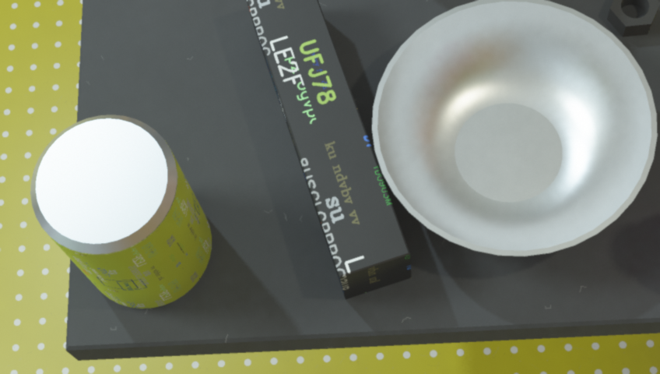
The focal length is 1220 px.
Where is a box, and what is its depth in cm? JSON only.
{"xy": [331, 146], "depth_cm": 66.9}
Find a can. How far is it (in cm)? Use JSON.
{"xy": [122, 210], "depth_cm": 59.5}
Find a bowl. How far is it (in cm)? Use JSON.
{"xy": [514, 126], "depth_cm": 70.9}
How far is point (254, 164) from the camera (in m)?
0.718
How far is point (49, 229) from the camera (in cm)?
59.7
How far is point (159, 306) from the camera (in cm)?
68.7
